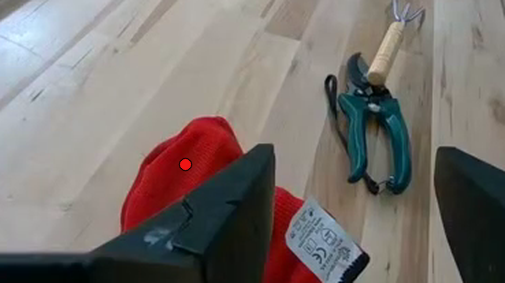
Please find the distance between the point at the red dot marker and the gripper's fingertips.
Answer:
0.155 metres
